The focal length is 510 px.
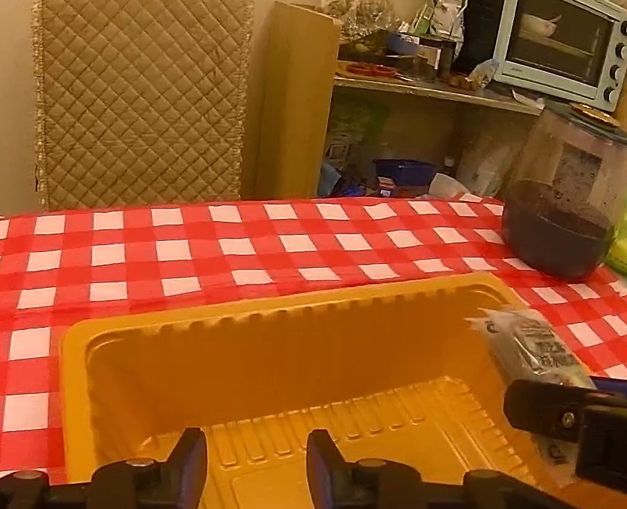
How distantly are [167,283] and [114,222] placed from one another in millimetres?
109

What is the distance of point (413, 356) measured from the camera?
1.054 feet

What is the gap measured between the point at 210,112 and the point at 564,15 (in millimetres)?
889

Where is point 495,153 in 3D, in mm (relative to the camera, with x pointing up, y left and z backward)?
(269, -476, -1272)

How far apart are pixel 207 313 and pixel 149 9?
0.846 meters

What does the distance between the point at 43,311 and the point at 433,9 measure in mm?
1193

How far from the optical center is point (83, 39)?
849mm

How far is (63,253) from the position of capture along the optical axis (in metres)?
0.396

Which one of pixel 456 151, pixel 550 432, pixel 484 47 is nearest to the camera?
pixel 550 432

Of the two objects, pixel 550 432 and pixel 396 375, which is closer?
pixel 550 432

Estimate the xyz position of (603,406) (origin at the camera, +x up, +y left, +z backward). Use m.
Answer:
(-0.039, -0.083, -0.123)

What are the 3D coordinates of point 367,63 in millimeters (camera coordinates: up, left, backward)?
(422, -125, -1074)

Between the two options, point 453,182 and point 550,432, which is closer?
point 550,432

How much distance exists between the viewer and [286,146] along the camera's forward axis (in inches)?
43.88

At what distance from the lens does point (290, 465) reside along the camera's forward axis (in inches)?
10.21

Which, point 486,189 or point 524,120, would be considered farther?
point 486,189

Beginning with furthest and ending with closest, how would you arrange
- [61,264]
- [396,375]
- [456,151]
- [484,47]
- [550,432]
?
[456,151]
[484,47]
[61,264]
[396,375]
[550,432]

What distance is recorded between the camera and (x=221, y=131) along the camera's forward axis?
1.039 metres

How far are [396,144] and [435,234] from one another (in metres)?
0.954

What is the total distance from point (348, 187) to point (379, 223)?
61.6 cm

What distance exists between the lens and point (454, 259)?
0.477 meters

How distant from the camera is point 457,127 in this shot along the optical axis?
4.595 ft

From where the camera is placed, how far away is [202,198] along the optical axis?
1.092 metres
